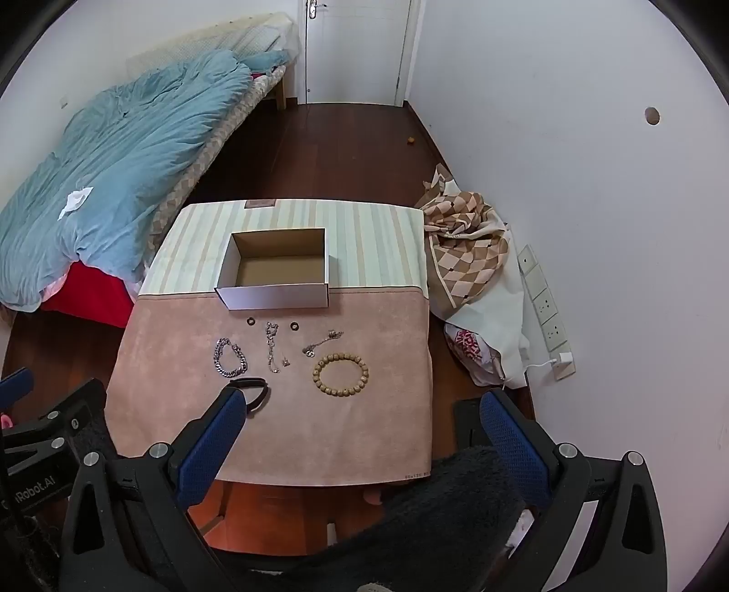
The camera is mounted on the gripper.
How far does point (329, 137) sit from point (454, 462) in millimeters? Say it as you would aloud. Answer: One thousand eight hundred eighty-nine millimetres
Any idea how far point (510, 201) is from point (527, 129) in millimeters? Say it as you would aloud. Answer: Two hundred eighty-six millimetres
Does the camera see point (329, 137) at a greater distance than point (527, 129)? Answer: Yes
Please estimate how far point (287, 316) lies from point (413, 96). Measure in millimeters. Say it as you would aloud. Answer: Two thousand three hundred nine millimetres
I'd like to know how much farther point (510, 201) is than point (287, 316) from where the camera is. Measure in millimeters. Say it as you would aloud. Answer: Four hundred ten millimetres
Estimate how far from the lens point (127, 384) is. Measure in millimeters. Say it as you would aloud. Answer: Three hundred fifty-five millimetres
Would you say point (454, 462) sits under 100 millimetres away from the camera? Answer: No
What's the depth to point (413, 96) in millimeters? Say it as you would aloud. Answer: One thousand eight hundred fifteen millimetres
